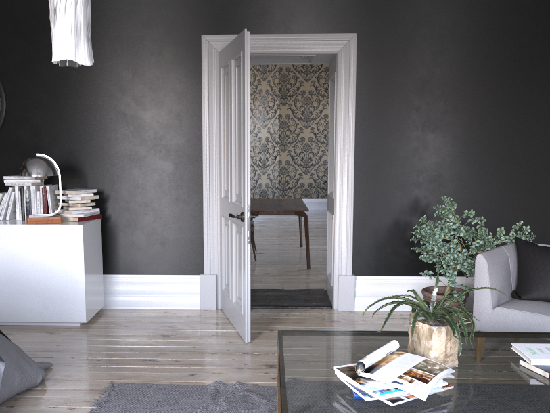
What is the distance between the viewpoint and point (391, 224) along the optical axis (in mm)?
5618

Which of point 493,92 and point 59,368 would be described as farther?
point 493,92

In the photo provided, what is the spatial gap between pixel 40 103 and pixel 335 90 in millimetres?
2721

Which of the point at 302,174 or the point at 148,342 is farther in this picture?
the point at 302,174

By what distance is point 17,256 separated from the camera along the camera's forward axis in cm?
495

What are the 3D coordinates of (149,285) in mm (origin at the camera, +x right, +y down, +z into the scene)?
(-1188, 748, 5628)

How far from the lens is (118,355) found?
4346mm

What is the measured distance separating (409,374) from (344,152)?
137 inches

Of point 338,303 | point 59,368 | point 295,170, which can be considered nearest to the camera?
point 59,368

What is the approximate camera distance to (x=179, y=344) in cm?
460

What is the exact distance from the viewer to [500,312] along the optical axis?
406 centimetres

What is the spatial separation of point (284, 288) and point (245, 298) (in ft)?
6.40

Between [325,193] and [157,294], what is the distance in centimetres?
940

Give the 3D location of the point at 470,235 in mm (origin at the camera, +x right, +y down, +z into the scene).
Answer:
(1695, 258, 5288)

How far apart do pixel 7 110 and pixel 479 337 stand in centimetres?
455

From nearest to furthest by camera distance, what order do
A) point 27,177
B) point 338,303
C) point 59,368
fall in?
point 59,368
point 27,177
point 338,303

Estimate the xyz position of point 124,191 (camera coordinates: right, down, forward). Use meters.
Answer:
(-1.41, -0.14, 5.57)

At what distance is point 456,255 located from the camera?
15.1 ft

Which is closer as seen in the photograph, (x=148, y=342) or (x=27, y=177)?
(x=148, y=342)

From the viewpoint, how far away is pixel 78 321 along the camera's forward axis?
5.01m

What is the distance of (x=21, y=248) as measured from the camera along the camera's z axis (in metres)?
4.95

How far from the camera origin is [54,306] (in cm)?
499

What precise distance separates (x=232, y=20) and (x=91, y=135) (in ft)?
5.45
